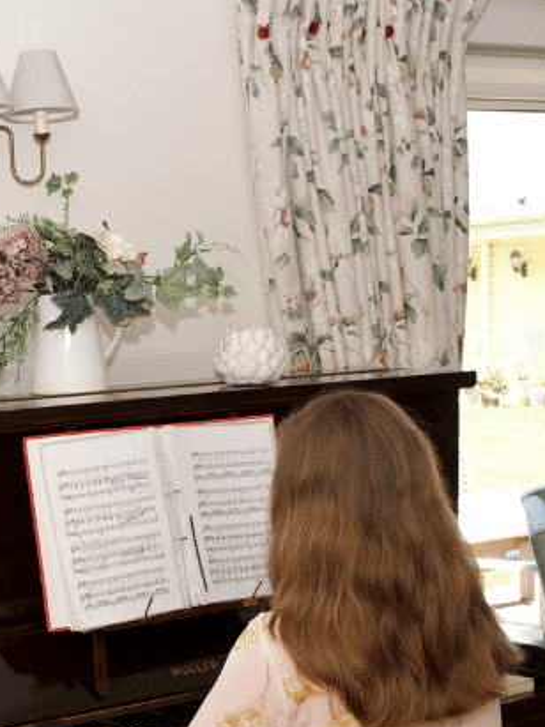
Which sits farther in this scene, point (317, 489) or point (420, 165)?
point (420, 165)

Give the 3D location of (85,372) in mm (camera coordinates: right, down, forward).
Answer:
(-356, 17, 2650)

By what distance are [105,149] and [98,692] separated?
1.30 metres

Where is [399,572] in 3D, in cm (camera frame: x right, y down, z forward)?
(16, 27, 179)

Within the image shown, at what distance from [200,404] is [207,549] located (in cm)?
27

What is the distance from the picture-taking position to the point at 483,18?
377cm

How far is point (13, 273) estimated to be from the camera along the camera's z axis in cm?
255

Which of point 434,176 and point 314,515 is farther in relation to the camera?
point 434,176

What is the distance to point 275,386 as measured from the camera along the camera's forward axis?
2.73 m

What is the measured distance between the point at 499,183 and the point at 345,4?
0.96 m

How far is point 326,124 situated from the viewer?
3376 mm

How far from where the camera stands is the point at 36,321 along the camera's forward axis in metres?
2.70

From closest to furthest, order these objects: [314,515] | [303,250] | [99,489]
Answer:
[314,515] → [99,489] → [303,250]

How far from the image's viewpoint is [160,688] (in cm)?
240

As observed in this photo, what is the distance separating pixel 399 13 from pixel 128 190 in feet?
2.77

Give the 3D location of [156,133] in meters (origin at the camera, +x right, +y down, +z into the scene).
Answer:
(-0.26, -0.52, 3.19)

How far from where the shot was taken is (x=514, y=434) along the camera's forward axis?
14.1ft

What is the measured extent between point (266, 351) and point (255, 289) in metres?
0.60

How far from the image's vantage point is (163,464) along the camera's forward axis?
2461mm

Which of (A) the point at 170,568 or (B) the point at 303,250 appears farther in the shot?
(B) the point at 303,250

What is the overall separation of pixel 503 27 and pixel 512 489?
1371mm

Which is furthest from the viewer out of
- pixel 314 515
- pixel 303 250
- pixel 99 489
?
pixel 303 250

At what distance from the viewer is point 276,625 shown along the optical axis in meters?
1.78
